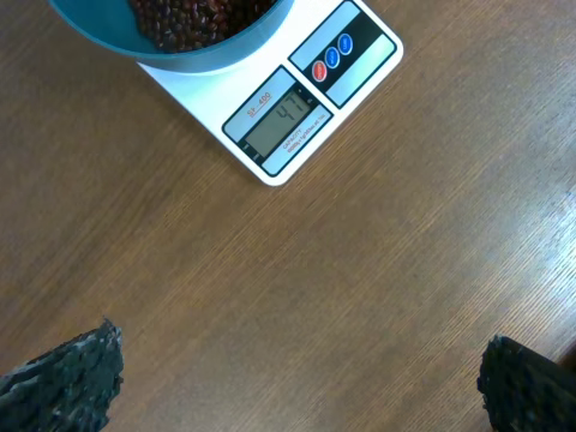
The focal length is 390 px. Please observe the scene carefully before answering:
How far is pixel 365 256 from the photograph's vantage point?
0.30 meters

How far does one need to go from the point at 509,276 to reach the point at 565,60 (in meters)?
0.18

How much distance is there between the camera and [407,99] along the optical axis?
30.9cm

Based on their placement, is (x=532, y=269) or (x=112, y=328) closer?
(x=532, y=269)

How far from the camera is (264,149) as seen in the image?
11.70 inches

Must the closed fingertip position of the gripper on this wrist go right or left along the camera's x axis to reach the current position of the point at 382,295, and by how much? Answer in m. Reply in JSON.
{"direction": "right", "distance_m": 0.070}

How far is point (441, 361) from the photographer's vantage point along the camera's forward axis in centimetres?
29.4

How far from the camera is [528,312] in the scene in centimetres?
29.1

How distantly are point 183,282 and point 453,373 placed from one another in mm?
222

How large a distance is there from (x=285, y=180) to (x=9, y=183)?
229 mm

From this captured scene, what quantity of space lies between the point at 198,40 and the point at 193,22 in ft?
0.04

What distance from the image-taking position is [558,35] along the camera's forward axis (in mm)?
303

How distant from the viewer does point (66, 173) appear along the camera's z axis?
1.072ft

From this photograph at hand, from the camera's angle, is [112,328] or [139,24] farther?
[112,328]

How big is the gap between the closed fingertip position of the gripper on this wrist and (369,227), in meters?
0.22

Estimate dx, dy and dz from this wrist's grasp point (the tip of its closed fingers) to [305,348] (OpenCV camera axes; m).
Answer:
(0.010, 0.069, 0.207)

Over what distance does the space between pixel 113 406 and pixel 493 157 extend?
0.36 meters

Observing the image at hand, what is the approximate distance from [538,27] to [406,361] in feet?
0.95

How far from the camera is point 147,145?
0.32 metres

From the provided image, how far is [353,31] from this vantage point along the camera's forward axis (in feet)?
0.97

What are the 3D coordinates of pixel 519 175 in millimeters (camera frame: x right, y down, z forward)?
(183, -32, 298)

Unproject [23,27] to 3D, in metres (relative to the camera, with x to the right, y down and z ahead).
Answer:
(-0.224, -0.160, 0.339)

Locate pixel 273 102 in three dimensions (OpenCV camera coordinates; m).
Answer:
(-0.011, -0.086, 0.297)

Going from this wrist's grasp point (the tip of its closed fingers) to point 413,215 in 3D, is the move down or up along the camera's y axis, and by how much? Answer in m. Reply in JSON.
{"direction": "up", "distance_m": 0.034}
